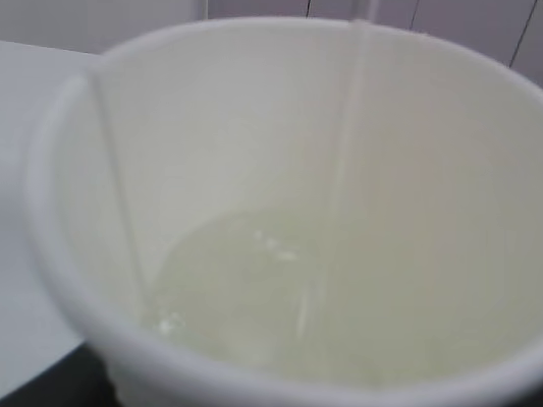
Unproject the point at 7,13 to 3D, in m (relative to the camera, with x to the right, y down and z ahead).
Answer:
(-0.355, -0.256, 0.686)

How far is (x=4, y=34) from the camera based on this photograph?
697 millimetres

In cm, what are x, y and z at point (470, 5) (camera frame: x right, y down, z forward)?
(56.2, -56.1, 141.2)

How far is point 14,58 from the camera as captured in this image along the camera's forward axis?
1.580 feet

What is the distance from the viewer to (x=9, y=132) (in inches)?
14.90

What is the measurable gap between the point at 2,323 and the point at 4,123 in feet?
0.656

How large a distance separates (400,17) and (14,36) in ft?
3.742

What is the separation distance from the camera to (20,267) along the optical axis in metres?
0.274

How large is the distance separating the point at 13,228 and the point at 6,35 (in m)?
0.518

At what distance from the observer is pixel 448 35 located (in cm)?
148.5

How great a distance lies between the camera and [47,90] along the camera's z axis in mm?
439

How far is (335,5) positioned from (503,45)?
502mm

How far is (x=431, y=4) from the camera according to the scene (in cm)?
144.8

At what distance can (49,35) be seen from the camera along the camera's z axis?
72.5cm

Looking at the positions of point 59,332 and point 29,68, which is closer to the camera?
point 59,332

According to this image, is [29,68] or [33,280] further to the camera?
[29,68]

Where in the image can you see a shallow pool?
[242,296]
